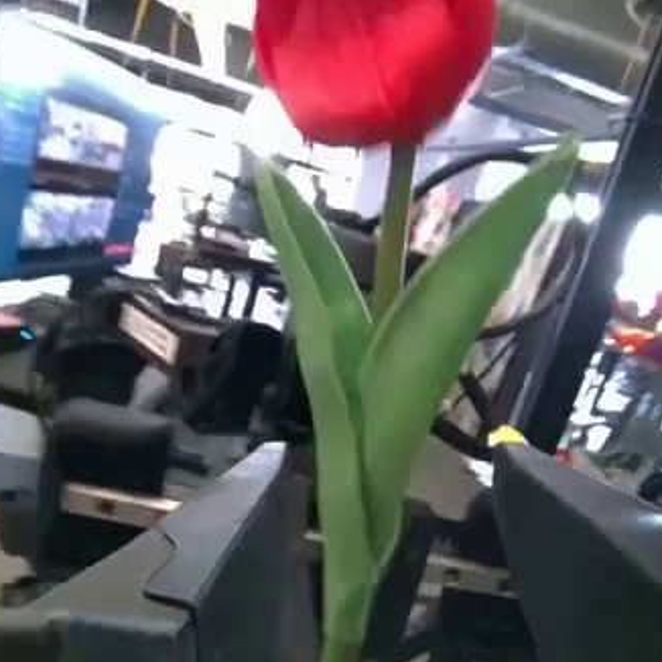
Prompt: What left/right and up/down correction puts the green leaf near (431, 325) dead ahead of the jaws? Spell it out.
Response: Zero centimetres to the right / three centimetres up

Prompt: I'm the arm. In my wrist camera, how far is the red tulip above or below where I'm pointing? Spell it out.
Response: Seven centimetres up

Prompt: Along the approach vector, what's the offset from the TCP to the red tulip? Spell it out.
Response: One centimetre

